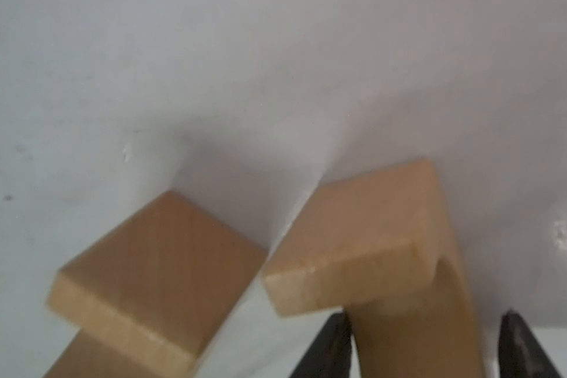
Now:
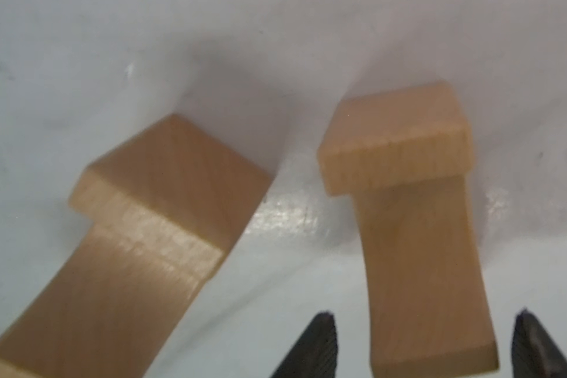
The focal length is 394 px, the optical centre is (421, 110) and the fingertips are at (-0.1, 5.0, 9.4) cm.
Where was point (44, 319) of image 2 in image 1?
out of view
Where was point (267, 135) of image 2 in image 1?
[260, 209]
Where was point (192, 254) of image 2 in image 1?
[164, 355]
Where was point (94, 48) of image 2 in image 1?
[94, 130]
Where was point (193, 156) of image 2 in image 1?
[179, 241]
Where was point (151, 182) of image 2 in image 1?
[124, 282]
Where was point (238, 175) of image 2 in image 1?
[226, 257]
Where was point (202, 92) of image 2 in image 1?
[194, 169]
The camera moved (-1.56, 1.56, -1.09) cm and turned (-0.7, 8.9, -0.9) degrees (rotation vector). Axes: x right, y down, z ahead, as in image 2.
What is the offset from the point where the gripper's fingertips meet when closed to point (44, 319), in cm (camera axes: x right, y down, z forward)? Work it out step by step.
In image 1: out of view, so can't triangulate
Depth by eye ≈ 8.8 cm
Right of the camera ≈ -8.5 cm
Down from the camera ≈ 4.4 cm
From the fingertips = (right, down, depth) - fingertips = (-8.5, 4.4, 8.8) - (-0.1, 5.0, 9.4) = (-8.4, -0.6, -0.6) cm
Between the fingers? no
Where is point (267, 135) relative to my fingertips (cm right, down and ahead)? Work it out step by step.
In image 1: (260, 209)
Lens distortion: small
Corrected for the turn = (260, 209) rotated by (0.7, -8.9, 0.9) degrees = (182, 208)
Parallax in x = 182 - 267 = -85 px
Pixels from centre = 182 - 421 = -239 px
Depth = (focal length * move right - pixels from centre * move ahead) / parallax = (394 * (-1.56) - (-239) * (-1.09)) / (-85) = (-614.64 - 260.51) / (-85) = -875.15 / (-85) = 10.3 cm
Right of the camera = (x - centre x) * depth / focal length = (267 - 421) * 10.3 / 394 = -4.0 cm
Down from the camera = (y - centre y) * depth / focal length = (135 - 110) * 10.3 / 394 = 0.7 cm
From the fingertips = (right, down, depth) - fingertips = (-4.0, 0.7, 10.3) - (-0.1, 5.0, 9.4) = (-3.9, -4.3, 0.9) cm
Between the fingers? no
